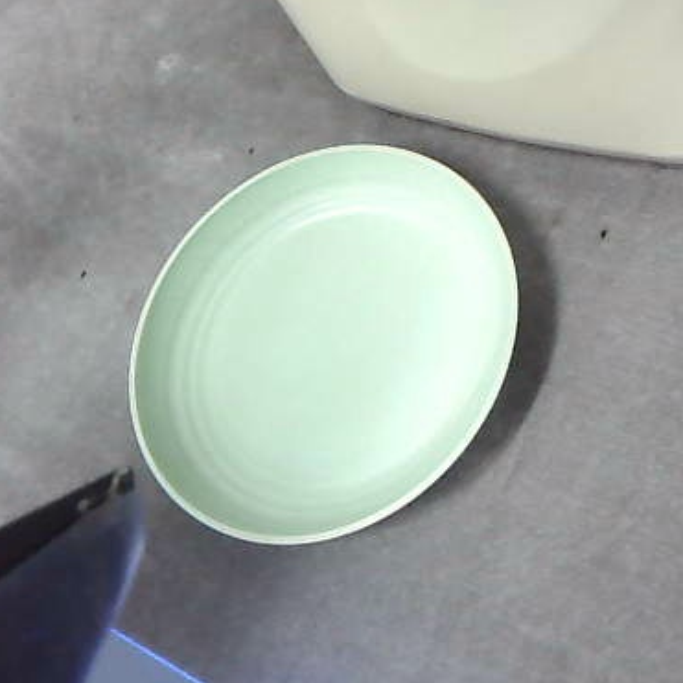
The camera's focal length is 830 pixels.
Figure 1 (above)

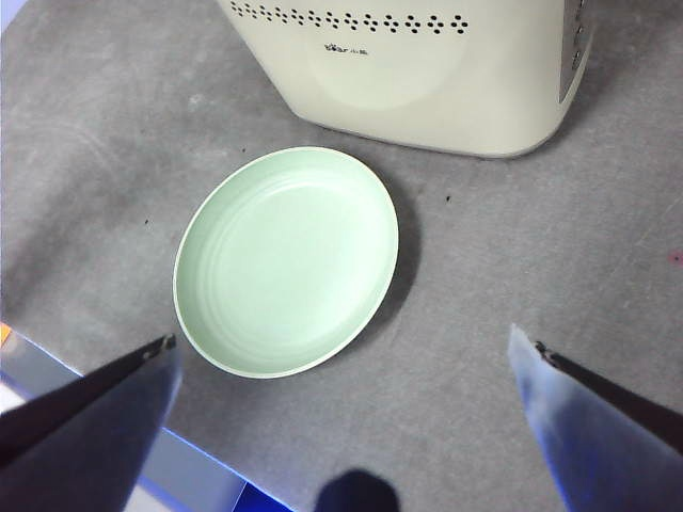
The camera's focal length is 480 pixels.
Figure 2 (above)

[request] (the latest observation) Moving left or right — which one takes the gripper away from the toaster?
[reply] left
